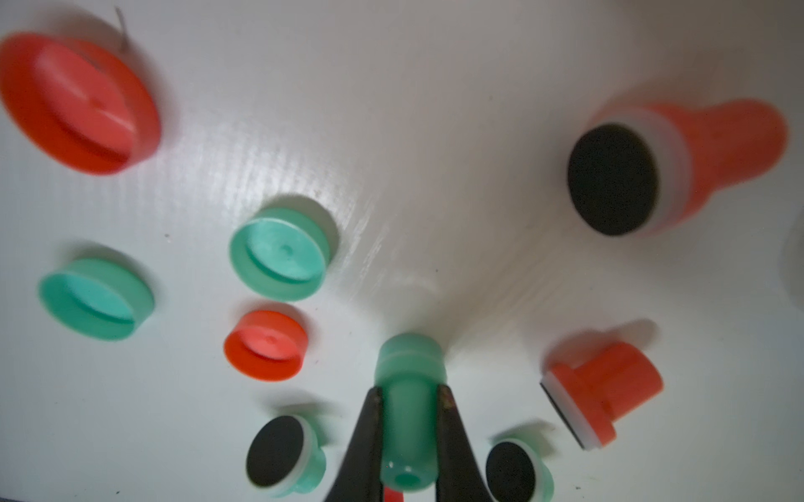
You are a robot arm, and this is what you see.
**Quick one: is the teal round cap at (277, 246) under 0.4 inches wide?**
No

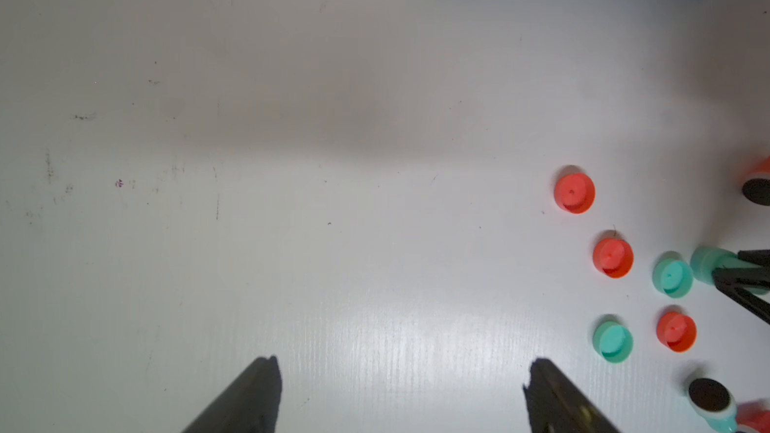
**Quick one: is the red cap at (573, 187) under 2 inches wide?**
Yes

